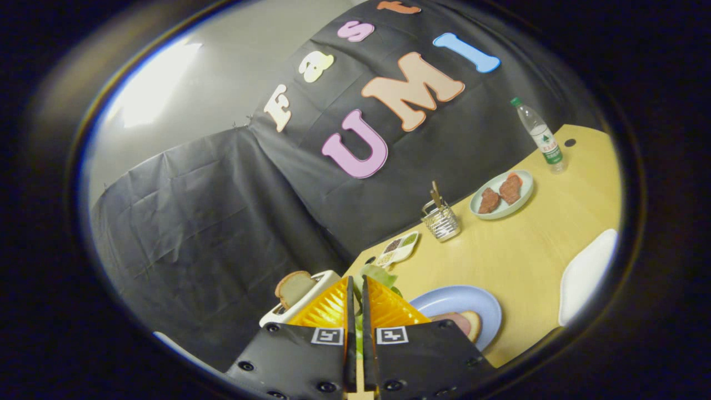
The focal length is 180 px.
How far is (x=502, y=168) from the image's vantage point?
589 millimetres

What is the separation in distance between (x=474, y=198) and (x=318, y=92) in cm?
99.7

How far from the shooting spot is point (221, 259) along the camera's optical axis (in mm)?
640

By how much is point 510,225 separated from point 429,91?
26.61 inches

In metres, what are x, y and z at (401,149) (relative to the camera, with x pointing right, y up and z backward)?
(0.186, 0.304, -0.782)

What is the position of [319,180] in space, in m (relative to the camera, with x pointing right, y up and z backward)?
(-0.243, 0.182, -1.051)

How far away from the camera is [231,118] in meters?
1.204

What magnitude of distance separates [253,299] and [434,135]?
1.166 metres

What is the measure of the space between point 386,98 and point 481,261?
81.2 cm

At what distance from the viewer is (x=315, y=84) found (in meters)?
0.808

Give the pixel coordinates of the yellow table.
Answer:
(528, 250)

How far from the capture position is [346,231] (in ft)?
3.567

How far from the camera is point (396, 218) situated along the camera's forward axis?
3.071ft

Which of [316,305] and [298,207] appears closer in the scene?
[316,305]

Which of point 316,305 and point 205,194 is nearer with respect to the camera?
point 316,305

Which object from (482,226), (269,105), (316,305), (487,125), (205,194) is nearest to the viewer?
(316,305)

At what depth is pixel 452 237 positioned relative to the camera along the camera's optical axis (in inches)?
19.13

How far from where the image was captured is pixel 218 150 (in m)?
0.916
